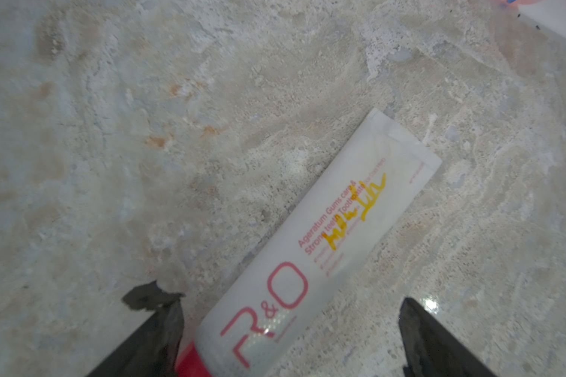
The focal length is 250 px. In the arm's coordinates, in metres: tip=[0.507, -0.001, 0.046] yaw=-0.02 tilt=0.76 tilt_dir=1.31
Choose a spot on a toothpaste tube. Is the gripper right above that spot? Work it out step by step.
Toothpaste tube: pixel (319, 247)
Spot straight below the gripper: (285, 294)
Offset right in the image: about 0.019 m
Offset up in the image: about 0.018 m
Image right, in the arm's axes = (cos(yaw), sin(yaw)) = (cos(-0.02), sin(-0.02)) = (1.000, -0.020)
Image up, in the arm's axes = (-sin(yaw), cos(yaw)) = (0.020, 1.000)
Move = offset right * image right + offset up * image up = 0.019 * (1.000, -0.020) + 0.018 * (0.020, 1.000) = (0.019, 0.018) m
Target = tip + move = (0.507, -0.001) + (0.019, 0.018) = (0.526, 0.017) m
Length of the move = sqrt(0.019^2 + 0.018^2) = 0.026 m
Lined up (within 0.02 m)? 0.026 >= 0.02, so no
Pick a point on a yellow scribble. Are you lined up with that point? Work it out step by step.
Yellow scribble: pixel (359, 209)
Spot straight below the gripper: (285, 294)
Offset right in the image: about 0.043 m
Offset up in the image: about 0.037 m
Image right, in the arm's axes = (cos(yaw), sin(yaw)) = (cos(-0.02), sin(-0.02)) = (1.000, -0.020)
Image up, in the arm's axes = (-sin(yaw), cos(yaw)) = (0.020, 1.000)
Move = offset right * image right + offset up * image up = 0.043 * (1.000, -0.020) + 0.037 * (0.020, 1.000) = (0.044, 0.036) m
Target = tip + move = (0.507, -0.001) + (0.044, 0.036) = (0.551, 0.035) m
Length of the move = sqrt(0.044^2 + 0.036^2) = 0.057 m
Lined up (within 0.02 m)? 0.057 >= 0.02, so no
